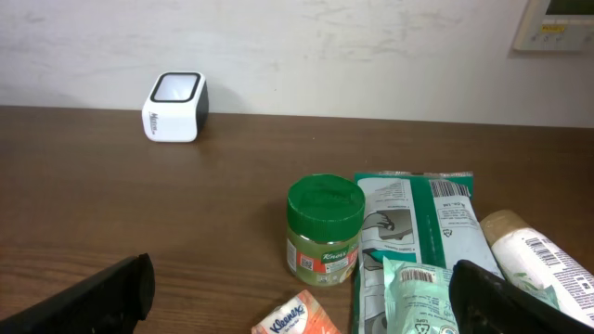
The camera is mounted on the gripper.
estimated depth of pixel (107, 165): 45 centimetres.
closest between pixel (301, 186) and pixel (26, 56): Pixel (301, 186).
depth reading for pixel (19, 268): 29 centimetres.
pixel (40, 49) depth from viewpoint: 60 centimetres.
